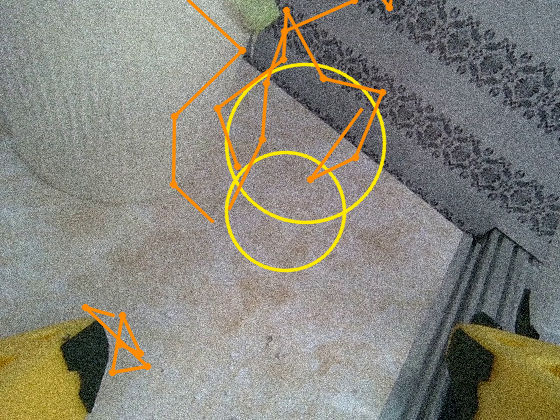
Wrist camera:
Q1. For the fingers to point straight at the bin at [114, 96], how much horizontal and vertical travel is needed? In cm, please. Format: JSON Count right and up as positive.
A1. {"right_cm": -12.7, "up_cm": 3.6}

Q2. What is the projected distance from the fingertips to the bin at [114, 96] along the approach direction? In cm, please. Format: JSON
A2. {"result_cm": 20.8}

